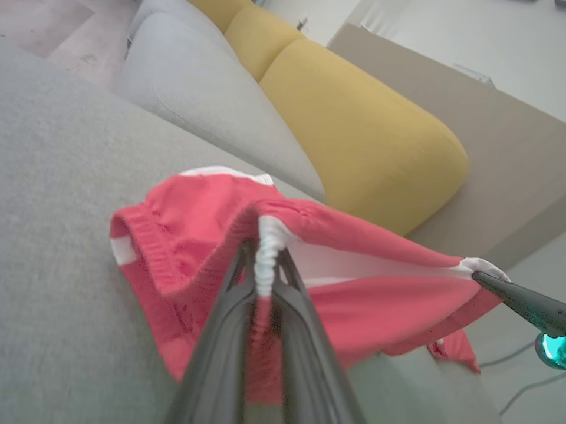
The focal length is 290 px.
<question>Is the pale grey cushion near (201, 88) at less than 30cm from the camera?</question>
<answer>no</answer>
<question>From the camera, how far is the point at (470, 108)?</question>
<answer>103.4cm</answer>
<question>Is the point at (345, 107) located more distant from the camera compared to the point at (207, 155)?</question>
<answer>yes</answer>
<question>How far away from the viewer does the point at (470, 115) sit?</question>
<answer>102.8cm</answer>
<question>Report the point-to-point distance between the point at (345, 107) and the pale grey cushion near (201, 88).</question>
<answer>53.9cm</answer>
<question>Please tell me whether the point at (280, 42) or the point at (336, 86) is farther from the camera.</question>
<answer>the point at (280, 42)</answer>
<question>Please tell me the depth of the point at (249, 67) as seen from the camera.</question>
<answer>179.0cm</answer>
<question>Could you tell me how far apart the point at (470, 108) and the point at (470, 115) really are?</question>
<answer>2.7cm</answer>
